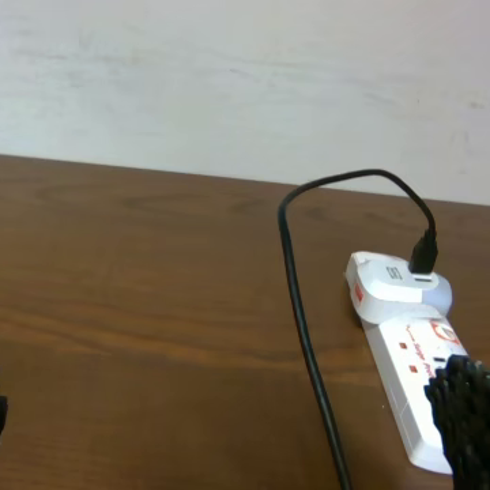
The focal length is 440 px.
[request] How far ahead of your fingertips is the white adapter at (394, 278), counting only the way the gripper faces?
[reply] 222 mm
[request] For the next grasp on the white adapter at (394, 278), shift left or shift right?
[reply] Right
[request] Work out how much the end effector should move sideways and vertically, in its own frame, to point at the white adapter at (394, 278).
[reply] 141 mm right and 92 mm down
